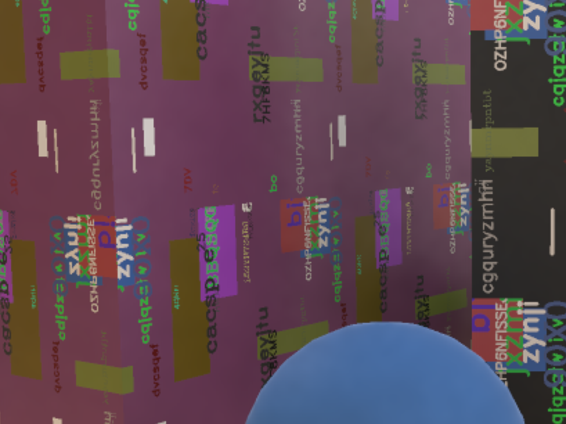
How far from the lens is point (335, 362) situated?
0.251m

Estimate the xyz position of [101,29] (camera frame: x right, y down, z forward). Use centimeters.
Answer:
(-4.8, -4.8, 32.4)

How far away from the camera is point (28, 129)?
1.141 feet

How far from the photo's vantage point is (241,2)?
1.184ft

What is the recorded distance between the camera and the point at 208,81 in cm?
35.1

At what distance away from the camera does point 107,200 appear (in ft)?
1.075

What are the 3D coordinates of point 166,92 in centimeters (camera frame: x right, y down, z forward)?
(-3.3, -3.4, 33.9)

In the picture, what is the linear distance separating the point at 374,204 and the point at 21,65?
0.432ft

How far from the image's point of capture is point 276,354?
0.378 m

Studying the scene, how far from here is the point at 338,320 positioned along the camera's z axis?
40.1cm

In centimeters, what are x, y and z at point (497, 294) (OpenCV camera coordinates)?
(6.3, 2.4, 34.3)

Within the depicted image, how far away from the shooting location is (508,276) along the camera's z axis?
13.46 inches

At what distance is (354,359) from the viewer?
0.250 m
